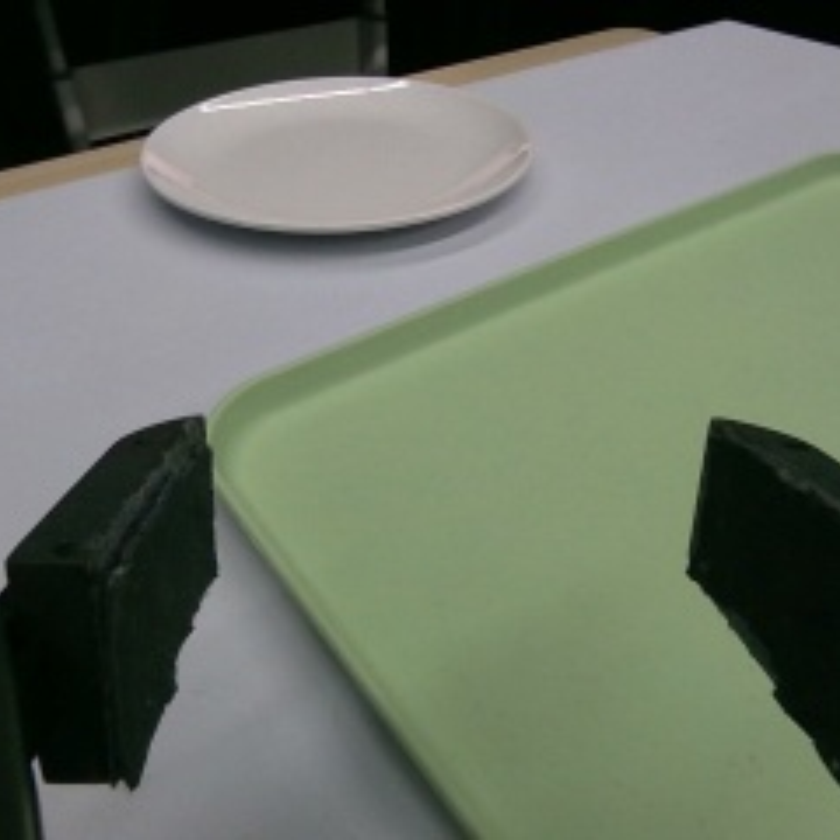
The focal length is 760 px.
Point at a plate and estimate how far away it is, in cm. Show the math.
Location: (344, 152)
Edges: (141, 155), (530, 155)
Size in pixels = 530 - 141 = 389 px
Actual size ≈ 20.1 cm
Distance from the camera = focal length · actual size / size in pixels = 760 · 20.1 / 389 = 39.3 cm
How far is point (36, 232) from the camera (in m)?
0.359
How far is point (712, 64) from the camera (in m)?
0.542
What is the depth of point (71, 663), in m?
0.069
